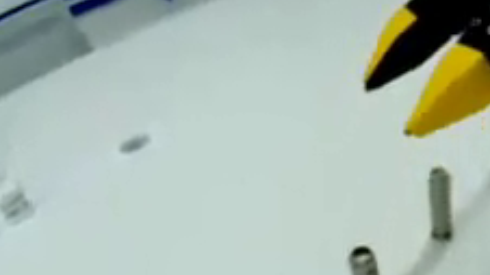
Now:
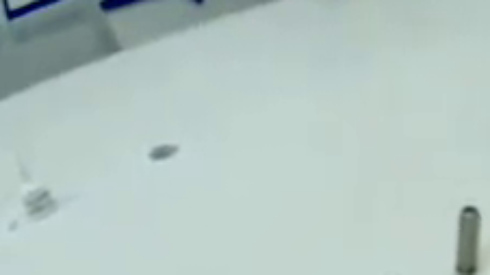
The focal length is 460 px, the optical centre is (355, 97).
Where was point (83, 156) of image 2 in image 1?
[58, 158]
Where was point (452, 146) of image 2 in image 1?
hidden
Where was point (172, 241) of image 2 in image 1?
[146, 232]
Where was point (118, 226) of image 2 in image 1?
[93, 222]
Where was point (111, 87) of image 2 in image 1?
[83, 88]
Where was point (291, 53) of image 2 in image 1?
[259, 37]
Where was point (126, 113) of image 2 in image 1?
[98, 111]
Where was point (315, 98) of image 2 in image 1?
[283, 79]
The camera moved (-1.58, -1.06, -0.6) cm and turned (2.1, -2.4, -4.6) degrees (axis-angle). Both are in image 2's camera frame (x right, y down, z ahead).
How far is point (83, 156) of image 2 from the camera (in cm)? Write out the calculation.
Same point in image 1: (58, 158)
Lens distortion: too large to triangulate
Depth by eye ≈ 53.5 cm
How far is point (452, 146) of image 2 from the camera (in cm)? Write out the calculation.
Same point in image 1: hidden, so can't triangulate
Depth by eye ≈ 48.4 cm
